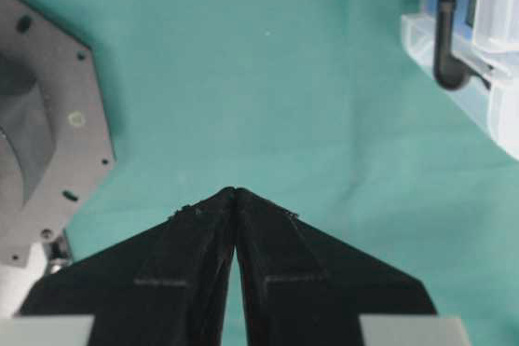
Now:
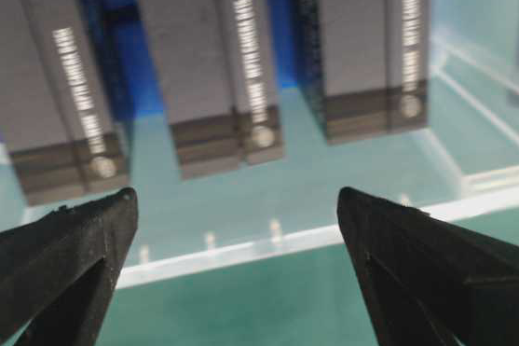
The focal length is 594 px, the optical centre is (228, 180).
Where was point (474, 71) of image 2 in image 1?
out of view
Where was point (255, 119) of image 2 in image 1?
out of view
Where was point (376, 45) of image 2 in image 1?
out of view
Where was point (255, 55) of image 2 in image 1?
out of view
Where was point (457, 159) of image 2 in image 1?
out of view
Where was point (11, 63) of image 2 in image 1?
out of view
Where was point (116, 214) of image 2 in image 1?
on the gripper
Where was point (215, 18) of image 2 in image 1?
out of view
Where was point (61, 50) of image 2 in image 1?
out of view
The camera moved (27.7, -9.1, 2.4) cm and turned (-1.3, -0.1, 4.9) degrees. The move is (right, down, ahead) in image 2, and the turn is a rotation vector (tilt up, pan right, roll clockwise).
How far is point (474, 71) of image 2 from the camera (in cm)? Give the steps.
In image 1: out of view, so can't triangulate
Estimated depth ≈ 33.5 cm
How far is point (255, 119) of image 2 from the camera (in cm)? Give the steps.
In image 1: out of view, so can't triangulate
Estimated depth ≈ 29.1 cm
